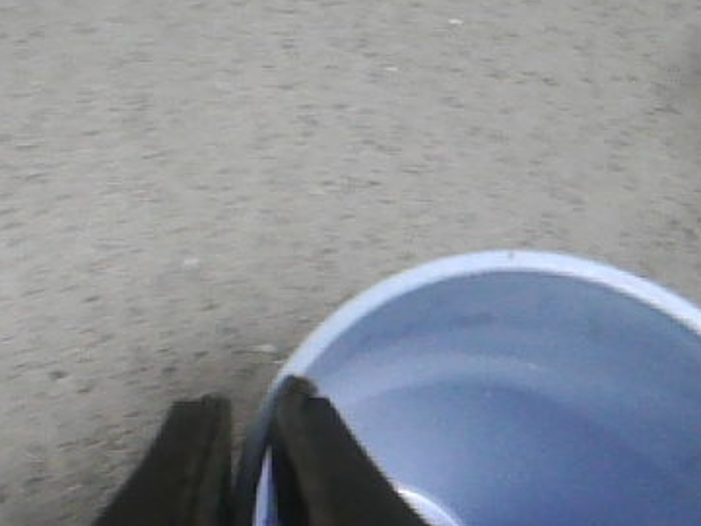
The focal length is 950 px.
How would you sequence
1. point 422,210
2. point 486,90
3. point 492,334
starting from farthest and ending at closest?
point 486,90, point 422,210, point 492,334

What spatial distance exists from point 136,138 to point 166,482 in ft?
0.755

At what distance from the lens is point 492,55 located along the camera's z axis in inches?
14.13

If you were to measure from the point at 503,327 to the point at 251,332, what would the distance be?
5.60 inches

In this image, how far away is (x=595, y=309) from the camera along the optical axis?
14.9 cm

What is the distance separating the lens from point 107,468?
26.2cm

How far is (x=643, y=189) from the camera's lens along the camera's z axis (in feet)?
1.130

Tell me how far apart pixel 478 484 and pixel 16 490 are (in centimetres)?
13.2

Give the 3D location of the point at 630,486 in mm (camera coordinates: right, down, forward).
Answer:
(46, 37, 167)

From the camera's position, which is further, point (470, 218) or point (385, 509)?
point (470, 218)

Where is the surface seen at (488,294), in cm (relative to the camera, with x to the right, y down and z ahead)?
(2.1, 0.5, 14.7)

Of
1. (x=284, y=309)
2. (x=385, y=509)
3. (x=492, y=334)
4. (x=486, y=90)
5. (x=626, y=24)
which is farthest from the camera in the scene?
(x=626, y=24)

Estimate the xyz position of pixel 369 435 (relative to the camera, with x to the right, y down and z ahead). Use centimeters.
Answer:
(0.4, 3.4, 18.9)

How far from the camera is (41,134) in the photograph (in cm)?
30.3

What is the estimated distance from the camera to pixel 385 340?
15.7 centimetres

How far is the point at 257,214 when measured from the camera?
30.8 centimetres

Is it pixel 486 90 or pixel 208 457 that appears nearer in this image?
pixel 208 457

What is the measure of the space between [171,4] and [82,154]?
72mm

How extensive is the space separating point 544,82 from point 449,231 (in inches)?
3.05

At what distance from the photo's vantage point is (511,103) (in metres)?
0.350

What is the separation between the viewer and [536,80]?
14.09 inches

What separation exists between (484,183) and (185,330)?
4.60 inches

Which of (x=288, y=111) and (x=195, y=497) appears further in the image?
(x=288, y=111)
